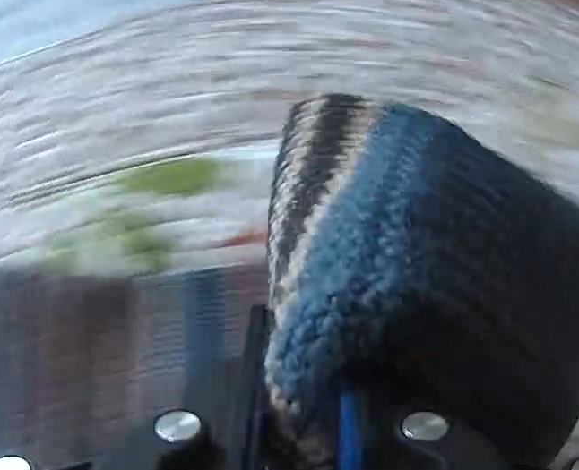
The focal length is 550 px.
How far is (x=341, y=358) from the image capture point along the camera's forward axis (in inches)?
3.53

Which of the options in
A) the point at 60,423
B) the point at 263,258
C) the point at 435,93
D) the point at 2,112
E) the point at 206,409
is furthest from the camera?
the point at 2,112

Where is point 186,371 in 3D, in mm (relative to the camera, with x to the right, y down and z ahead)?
(-44, 60, 232)

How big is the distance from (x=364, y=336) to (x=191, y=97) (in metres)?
0.282

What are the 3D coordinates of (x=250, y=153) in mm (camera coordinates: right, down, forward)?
(-22, -46, 306)

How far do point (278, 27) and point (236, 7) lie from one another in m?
0.047

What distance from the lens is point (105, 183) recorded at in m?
0.313

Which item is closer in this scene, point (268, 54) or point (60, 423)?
point (60, 423)

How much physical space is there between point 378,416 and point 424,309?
2.0cm

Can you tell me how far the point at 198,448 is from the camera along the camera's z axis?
0.247 feet

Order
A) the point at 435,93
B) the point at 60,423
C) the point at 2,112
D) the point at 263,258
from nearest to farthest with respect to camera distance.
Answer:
1. the point at 60,423
2. the point at 263,258
3. the point at 435,93
4. the point at 2,112

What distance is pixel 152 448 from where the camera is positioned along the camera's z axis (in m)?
0.073

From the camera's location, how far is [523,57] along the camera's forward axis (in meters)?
0.319

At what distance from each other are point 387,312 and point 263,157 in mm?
224

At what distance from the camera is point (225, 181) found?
0.299 meters

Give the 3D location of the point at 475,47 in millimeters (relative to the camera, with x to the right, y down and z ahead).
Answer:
(121, -121, 328)

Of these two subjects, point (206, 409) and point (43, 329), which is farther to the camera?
point (43, 329)

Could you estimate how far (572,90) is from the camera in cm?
29.9

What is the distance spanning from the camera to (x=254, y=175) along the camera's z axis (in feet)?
0.980

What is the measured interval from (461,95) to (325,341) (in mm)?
258

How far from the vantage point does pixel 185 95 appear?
1.123 ft

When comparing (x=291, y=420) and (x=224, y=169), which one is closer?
(x=291, y=420)

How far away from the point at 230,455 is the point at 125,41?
0.384m
